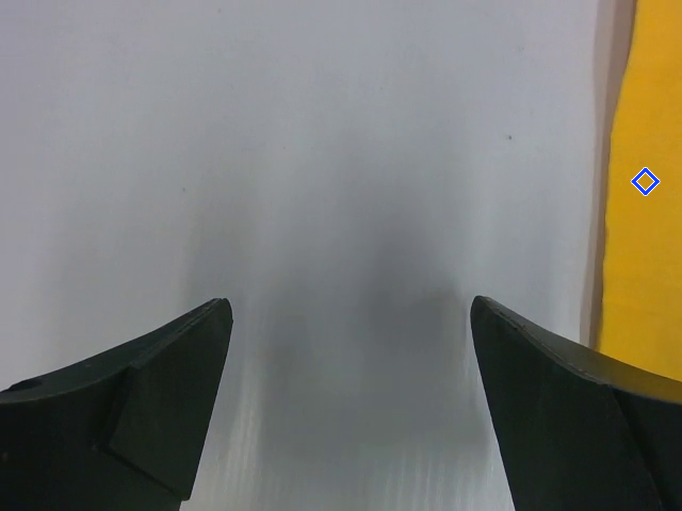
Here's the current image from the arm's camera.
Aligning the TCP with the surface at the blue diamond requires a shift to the right.
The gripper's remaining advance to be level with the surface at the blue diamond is 45 millimeters.
